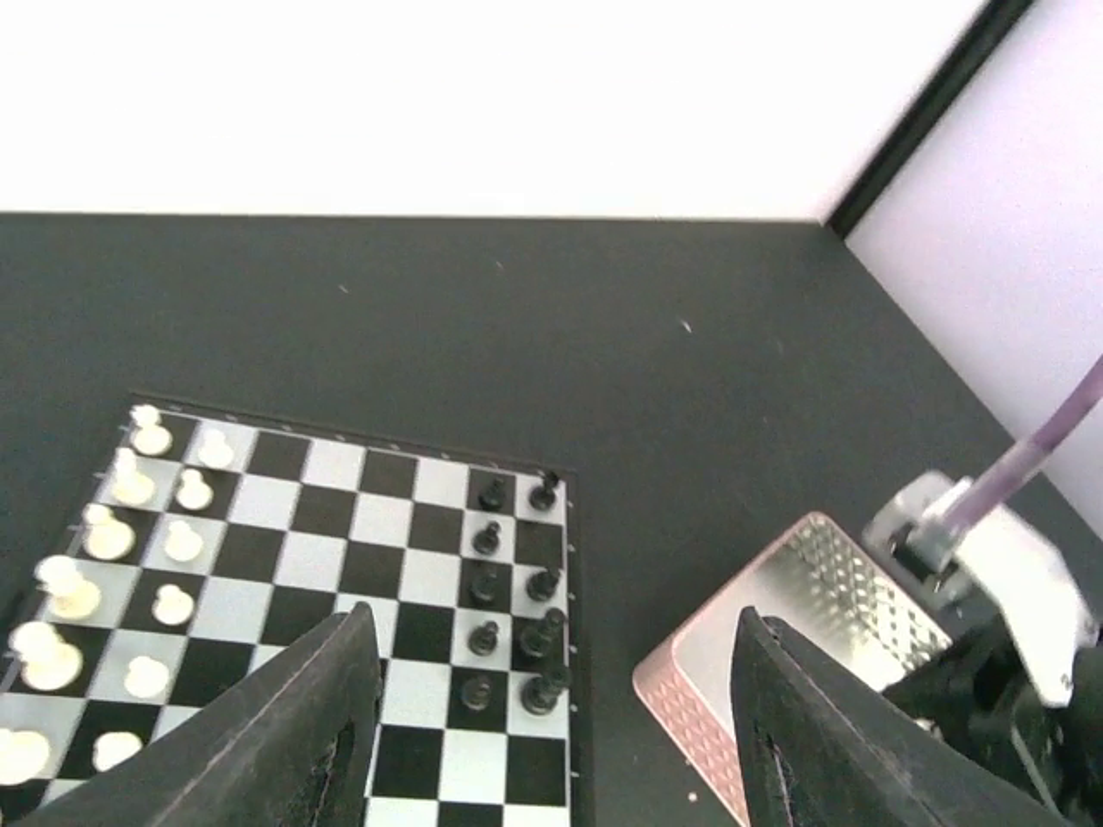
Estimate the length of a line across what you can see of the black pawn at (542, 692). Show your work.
True size ≈ 2.9 cm
Edge pixels: (526, 709), (567, 669)
Size in the image = √((567 − 526)² + (709 − 669)²) = 57 px
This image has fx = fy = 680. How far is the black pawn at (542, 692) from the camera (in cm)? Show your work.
Distance from the camera = focal length × true size / size in the image = 680 × 2.9 / 57 = 34.6 cm
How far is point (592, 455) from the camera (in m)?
0.49
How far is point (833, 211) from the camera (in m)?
0.85
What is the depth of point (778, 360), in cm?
62.7
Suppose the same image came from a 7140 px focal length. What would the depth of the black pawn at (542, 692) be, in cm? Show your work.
Distance from the camera = focal length × true size / size in the image = 7140 × 2.9 / 57 = 363.3 cm
